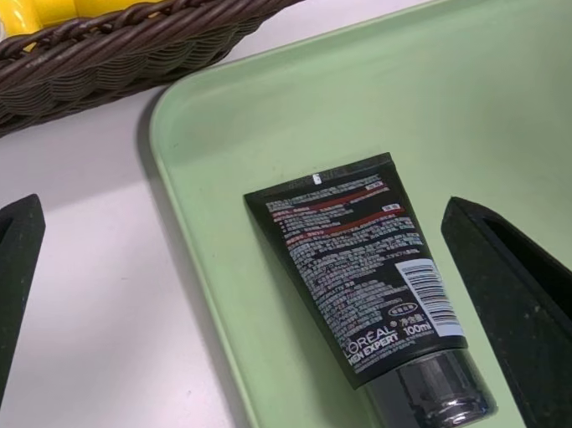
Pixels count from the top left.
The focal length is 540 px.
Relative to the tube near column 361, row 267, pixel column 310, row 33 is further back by 7.3 cm.
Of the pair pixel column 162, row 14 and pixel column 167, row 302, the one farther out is pixel column 167, row 302.
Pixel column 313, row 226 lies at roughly 25.5 cm from the camera.
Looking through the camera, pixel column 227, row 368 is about 24.6 cm away.
